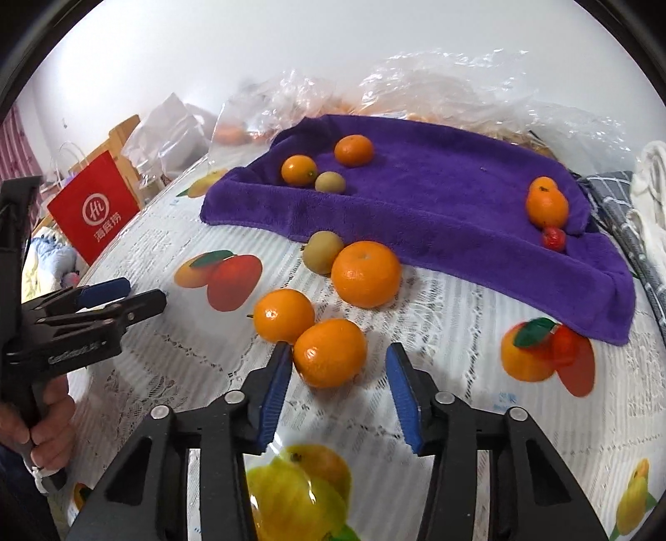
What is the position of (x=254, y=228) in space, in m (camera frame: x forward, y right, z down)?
(0.214, -0.073, -0.049)

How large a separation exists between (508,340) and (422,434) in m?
0.097

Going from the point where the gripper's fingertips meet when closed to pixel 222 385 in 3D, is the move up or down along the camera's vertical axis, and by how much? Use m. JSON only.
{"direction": "down", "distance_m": 0.022}

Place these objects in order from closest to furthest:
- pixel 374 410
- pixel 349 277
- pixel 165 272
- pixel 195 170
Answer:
pixel 374 410
pixel 349 277
pixel 165 272
pixel 195 170

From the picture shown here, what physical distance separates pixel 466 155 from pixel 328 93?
223 millimetres

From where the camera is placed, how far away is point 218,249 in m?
0.202

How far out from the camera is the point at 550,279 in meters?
0.121

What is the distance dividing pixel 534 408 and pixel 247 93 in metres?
0.514

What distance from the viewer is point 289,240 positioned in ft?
0.647

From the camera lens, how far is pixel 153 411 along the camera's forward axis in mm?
60

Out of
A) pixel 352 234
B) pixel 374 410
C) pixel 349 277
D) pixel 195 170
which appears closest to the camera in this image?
pixel 374 410

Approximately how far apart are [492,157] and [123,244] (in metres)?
0.471

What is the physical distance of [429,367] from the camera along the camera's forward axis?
12.4 cm

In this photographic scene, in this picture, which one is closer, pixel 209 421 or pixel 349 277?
pixel 209 421

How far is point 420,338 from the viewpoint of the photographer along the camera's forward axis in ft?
0.444

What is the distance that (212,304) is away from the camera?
165 mm

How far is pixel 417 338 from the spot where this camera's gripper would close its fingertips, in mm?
44

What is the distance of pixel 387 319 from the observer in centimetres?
14.6

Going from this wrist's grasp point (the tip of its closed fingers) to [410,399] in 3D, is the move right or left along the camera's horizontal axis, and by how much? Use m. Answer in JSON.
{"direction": "right", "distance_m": 0.023}

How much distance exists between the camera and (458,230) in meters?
0.138

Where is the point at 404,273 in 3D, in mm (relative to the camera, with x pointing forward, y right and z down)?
(165, 44, -7)

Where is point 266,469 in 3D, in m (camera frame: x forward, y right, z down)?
(0.096, -0.034, 0.089)

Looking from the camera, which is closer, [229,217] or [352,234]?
[352,234]

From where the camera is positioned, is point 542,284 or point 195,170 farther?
point 195,170

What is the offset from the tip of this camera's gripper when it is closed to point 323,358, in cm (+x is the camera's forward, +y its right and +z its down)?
(-2.2, -0.7, -0.4)

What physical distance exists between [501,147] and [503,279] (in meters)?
0.207

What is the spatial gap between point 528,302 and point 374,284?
107 mm
